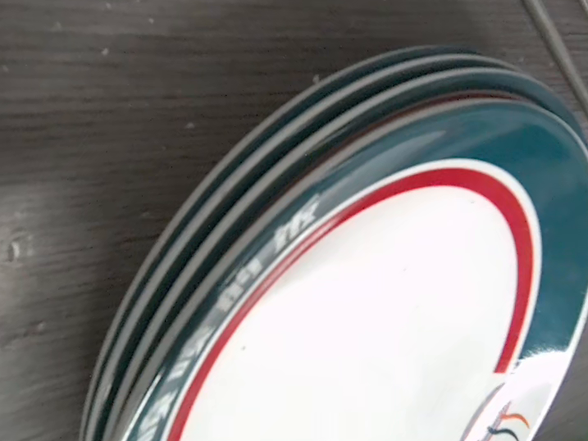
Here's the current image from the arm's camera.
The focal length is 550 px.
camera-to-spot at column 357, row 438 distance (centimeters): 18.6
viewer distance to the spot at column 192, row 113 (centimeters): 12.4
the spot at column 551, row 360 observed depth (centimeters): 21.3
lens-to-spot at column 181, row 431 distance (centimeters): 13.0
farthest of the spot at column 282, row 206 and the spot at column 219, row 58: spot at column 219, row 58
